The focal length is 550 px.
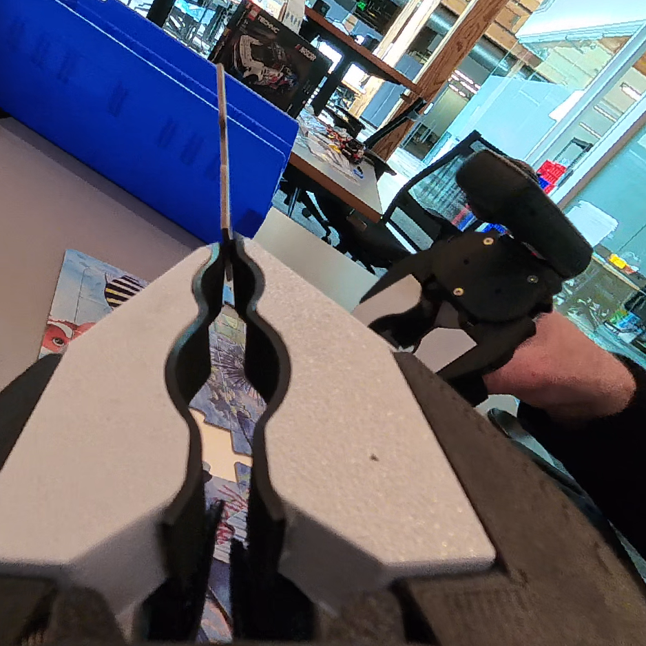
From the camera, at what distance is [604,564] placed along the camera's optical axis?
0.071m

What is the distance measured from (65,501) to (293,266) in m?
0.509

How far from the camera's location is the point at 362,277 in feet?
2.230

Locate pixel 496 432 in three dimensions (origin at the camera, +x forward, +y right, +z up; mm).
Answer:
(86, 23, -15)

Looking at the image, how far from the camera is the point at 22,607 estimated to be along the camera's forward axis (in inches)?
2.17

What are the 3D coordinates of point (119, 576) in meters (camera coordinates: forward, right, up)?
(0.065, -0.025, -0.030)

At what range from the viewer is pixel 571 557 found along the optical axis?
71 mm

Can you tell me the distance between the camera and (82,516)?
0.213 feet

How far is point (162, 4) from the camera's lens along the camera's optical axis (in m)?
1.338

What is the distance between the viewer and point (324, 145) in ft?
6.603

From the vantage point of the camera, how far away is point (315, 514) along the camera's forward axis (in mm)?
70

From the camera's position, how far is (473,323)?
0.366 meters

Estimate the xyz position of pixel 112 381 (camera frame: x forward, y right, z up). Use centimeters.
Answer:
(8.5, -3.4, -0.9)
